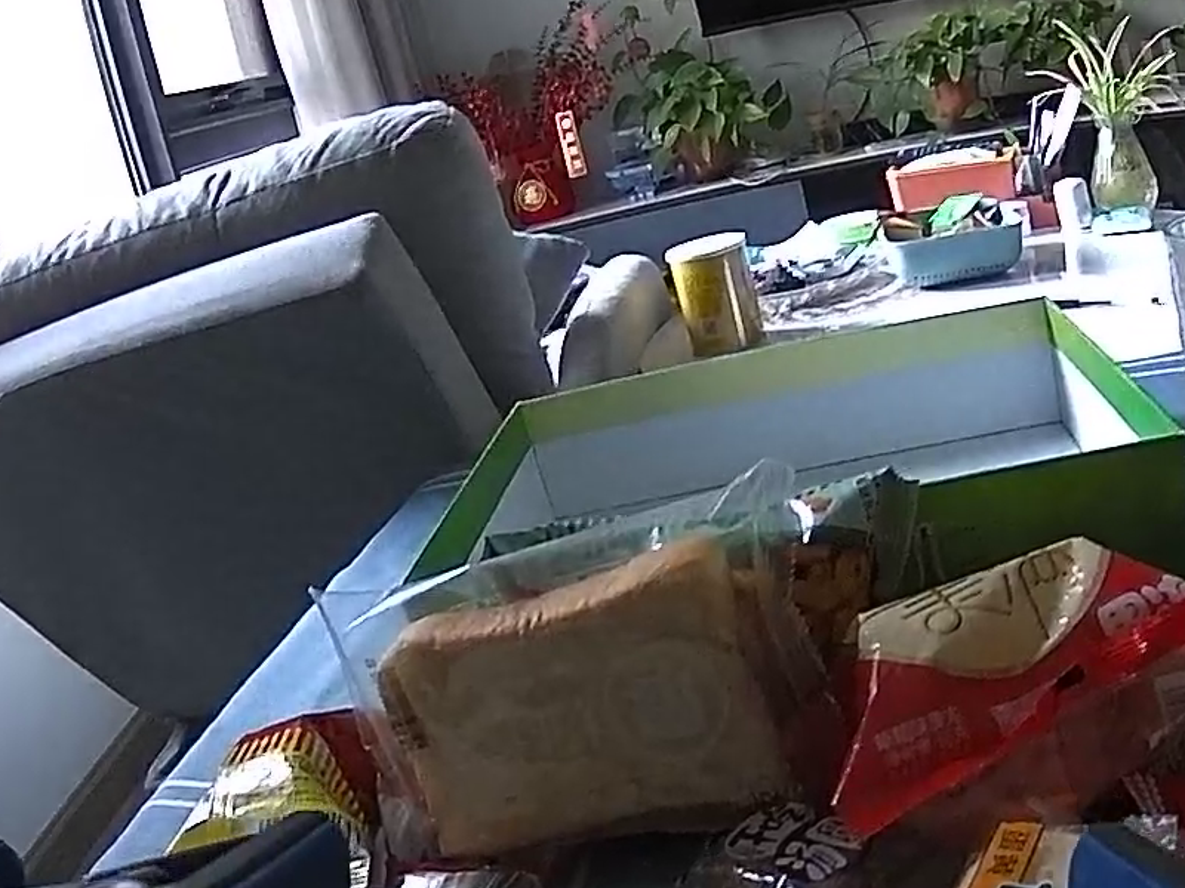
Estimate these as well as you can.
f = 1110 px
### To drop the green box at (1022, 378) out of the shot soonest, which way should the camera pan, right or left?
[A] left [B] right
A

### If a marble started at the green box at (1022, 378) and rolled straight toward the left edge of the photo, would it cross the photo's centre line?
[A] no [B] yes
B

